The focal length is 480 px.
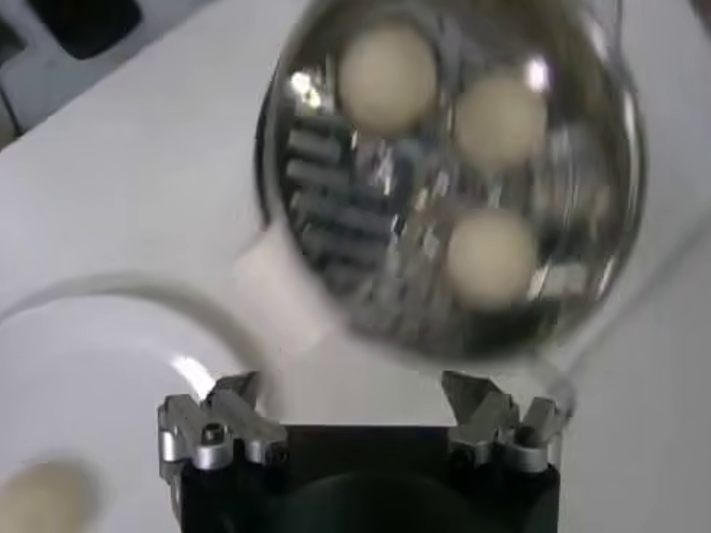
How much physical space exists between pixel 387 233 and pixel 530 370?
317mm

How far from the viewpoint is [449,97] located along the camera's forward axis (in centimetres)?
40.2

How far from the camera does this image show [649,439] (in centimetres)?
64.6

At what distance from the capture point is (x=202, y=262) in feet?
1.588

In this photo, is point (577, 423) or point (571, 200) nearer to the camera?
point (571, 200)

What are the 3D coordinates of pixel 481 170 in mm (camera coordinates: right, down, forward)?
(107, -82, 411)

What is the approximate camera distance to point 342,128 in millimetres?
378

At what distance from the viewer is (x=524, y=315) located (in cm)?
36.1

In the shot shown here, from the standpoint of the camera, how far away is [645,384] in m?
0.643

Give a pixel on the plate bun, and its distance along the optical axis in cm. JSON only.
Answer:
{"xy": [36, 498], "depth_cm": 40.4}

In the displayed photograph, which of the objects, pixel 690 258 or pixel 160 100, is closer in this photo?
pixel 160 100

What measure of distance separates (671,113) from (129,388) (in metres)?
0.761

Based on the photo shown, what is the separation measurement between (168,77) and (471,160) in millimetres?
317

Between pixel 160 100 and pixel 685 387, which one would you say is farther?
pixel 685 387

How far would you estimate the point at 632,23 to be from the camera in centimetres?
64.5

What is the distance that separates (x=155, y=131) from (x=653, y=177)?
2.077ft

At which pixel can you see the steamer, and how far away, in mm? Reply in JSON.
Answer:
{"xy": [585, 291], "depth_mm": 352}

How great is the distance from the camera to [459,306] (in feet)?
1.282

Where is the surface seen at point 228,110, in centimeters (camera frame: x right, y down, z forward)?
(-13.5, -16.5, 49.5)
